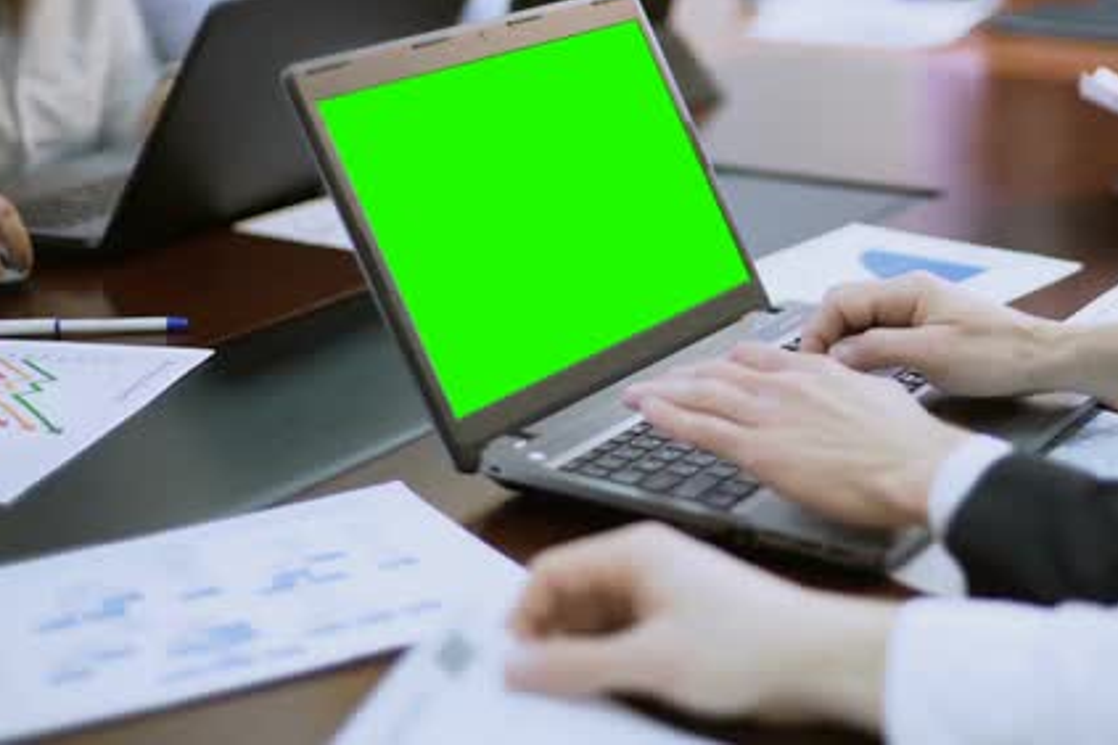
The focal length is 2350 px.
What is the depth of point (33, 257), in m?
1.892
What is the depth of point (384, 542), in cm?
141.1
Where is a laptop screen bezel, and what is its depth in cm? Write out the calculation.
Location: (376, 265)
Edges: (418, 38), (593, 392)
Size in the image = sqrt((593 - 418)^2 + (392 - 38)^2) = 395 px
Actual size ≈ 25.1 cm
Distance = focal length * actual size / size in the image = 2350 * 25.1 / 395 = 149.3 cm
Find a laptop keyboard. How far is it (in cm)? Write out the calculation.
Location: (680, 463)
Edges: (564, 471), (926, 384)
Size in the image = sqrt((926 - 564)^2 + (471 - 384)^2) = 372 px
Actual size ≈ 22.6 cm
Distance = focal length * actual size / size in the image = 2350 * 22.6 / 372 = 142.8 cm
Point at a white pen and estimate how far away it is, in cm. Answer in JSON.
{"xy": [80, 328], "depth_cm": 174.5}
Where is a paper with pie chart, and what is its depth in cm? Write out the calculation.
Location: (902, 260)
Edges: (757, 262), (1079, 268)
Size in the image = sqrt((1079 - 757)^2 + (268 - 262)^2) = 322 px
Actual size ≈ 25.4 cm
Distance = focal length * actual size / size in the image = 2350 * 25.4 / 322 = 185.4 cm
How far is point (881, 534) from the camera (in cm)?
134.9
